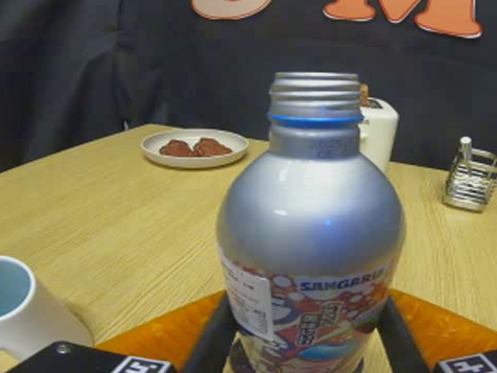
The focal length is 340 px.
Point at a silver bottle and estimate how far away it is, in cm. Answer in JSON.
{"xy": [309, 214], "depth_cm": 9.7}
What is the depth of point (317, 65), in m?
0.805
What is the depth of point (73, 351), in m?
0.069
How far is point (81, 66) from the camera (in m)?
0.787
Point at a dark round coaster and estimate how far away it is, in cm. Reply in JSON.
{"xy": [239, 369], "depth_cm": 19.3}
